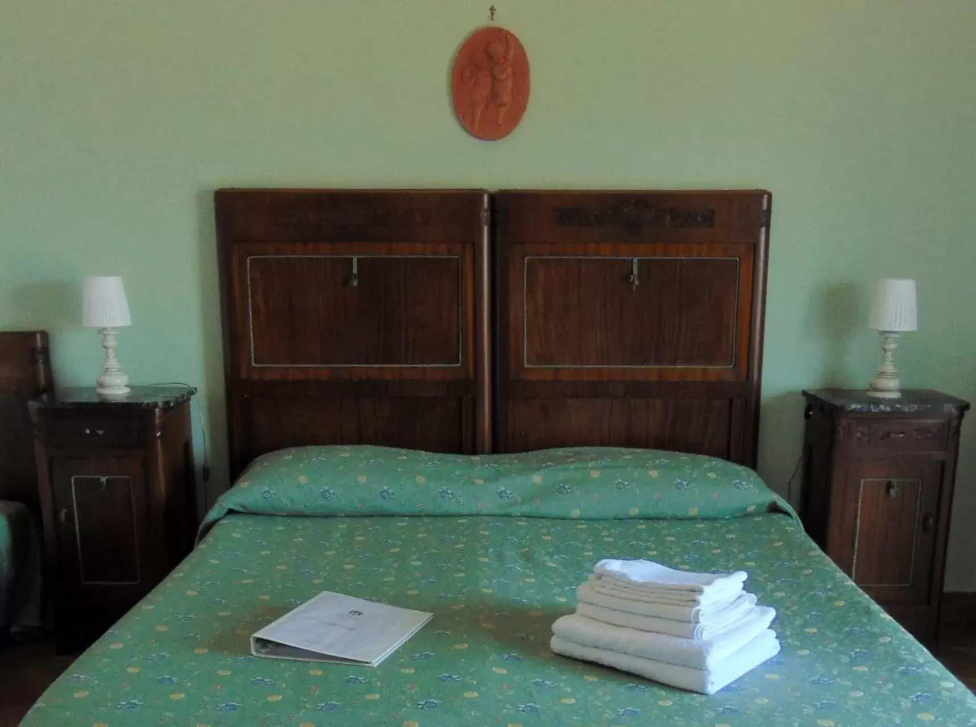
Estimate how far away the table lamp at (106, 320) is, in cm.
246.7
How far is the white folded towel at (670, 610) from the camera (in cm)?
145.7
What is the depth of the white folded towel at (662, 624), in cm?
145.2
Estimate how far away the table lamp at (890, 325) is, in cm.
244.3
